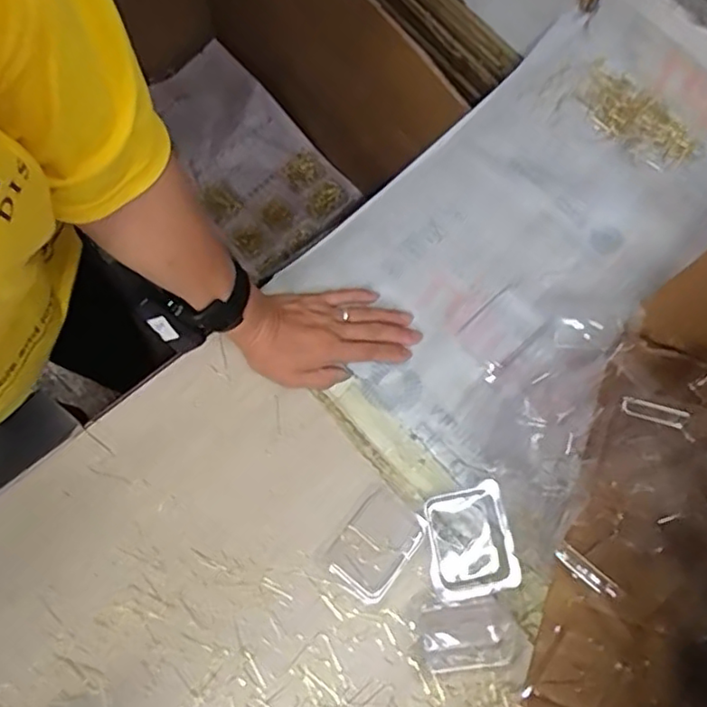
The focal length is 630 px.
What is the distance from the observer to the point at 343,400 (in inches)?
23.55

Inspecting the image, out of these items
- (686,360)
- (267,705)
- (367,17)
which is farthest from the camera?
(367,17)

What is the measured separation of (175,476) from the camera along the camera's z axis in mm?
577

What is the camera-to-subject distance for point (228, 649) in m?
0.534

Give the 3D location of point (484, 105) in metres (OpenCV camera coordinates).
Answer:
(0.147, -0.278, 0.707)

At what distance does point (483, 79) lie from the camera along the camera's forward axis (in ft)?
2.690

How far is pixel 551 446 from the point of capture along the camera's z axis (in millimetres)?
577

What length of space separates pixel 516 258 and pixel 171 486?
0.401 meters

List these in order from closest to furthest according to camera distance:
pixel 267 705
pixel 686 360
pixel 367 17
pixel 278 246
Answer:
pixel 267 705 → pixel 686 360 → pixel 367 17 → pixel 278 246

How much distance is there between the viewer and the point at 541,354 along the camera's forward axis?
60.9 centimetres

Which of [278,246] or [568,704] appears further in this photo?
[278,246]

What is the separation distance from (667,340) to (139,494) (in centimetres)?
50.6

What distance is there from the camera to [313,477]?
0.578 meters

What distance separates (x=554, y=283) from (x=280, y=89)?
724 millimetres

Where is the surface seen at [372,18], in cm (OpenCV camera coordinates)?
(2.3, -40.4, 76.1)

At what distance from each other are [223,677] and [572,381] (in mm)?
407

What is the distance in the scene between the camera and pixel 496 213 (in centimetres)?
65.3

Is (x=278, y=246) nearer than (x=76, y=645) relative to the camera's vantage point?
No

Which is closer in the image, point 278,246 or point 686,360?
point 686,360

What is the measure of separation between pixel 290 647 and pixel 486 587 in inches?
6.93

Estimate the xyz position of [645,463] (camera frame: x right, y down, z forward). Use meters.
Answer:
(0.250, 0.094, 0.539)

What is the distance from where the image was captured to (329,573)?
553 millimetres

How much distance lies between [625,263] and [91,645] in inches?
23.85
